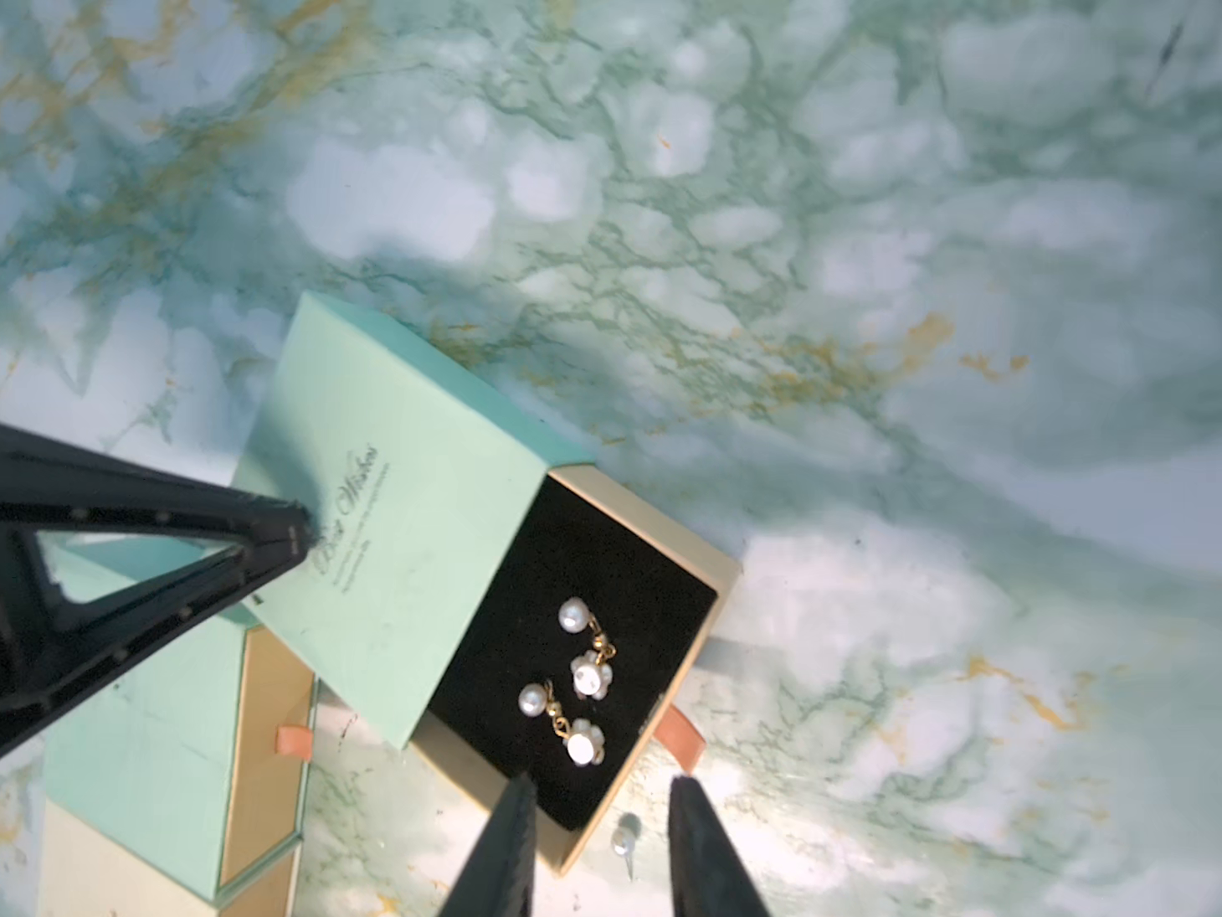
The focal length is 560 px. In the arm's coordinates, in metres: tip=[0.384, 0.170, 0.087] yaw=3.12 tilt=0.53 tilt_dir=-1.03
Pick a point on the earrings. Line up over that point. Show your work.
Earrings: at (593, 677)
Where the gripper would land: (645, 705)
Offset right in the picture ≈ -0.015 m
Offset up in the picture ≈ 0.004 m
Picture right, in the arm's axes = (cos(yaw), sin(yaw)) = (cos(3.12), sin(3.12)) = (-1.000, 0.022)
Picture up, in the arm's axes = (-sin(yaw), cos(yaw)) = (-0.022, -1.000)
Move = offset right * picture right + offset up * picture up = -0.015 * (-1.000, 0.022) + 0.004 * (-0.022, -1.000) = (0.015, -0.004) m
Goal = tip + move = (0.384, 0.170) + (0.015, -0.004) = (0.399, 0.166) m
Length of the move = sqrt(0.015^2 + (-0.004)^2) = 0.016 m
Already lined up (within 0.02 m)? 0.016 < 0.02, so yes
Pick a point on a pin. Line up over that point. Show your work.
Pin: at (622, 839)
Where the gripper would land: (645, 705)
Offset right in the picture ≈ -0.013 m
Offset up in the picture ≈ -0.050 m
Picture right, in the arm's axes = (cos(yaw), sin(yaw)) = (cos(3.12), sin(3.12)) = (-1.000, 0.022)
Picture up, in the arm's axes = (-sin(yaw), cos(yaw)) = (-0.022, -1.000)
Move = offset right * picture right + offset up * picture up = -0.013 * (-1.000, 0.022) + (-0.050) * (-0.022, -1.000) = (0.014, 0.050) m
Goal = tip + move = (0.384, 0.170) + (0.014, 0.050) = (0.398, 0.220) m
Length of the move = sqrt(0.014^2 + 0.050^2) = 0.052 m
Already lined up (within 0.02 m)? 0.052 >= 0.02, so no
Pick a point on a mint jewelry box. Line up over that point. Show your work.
Mint jewelry box: at (395, 522)
Where the gripper would land: (645, 705)
Offset right in the picture ≈ -0.070 m
Offset up in the picture ≈ 0.041 m
Picture right, in the arm's axes = (cos(yaw), sin(yaw)) = (cos(3.12), sin(3.12)) = (-1.000, 0.022)
Picture up, in the arm's axes = (-sin(yaw), cos(yaw)) = (-0.022, -1.000)
Move = offset right * picture right + offset up * picture up = -0.070 * (-1.000, 0.022) + 0.041 * (-0.022, -1.000) = (0.069, -0.043) m
Goal = tip + move = (0.384, 0.170) + (0.069, -0.043) = (0.453, 0.127) m
Length of the move = sqrt(0.069^2 + (-0.043)^2) = 0.081 m
Already lined up (within 0.02 m)? 0.081 >= 0.02, so no
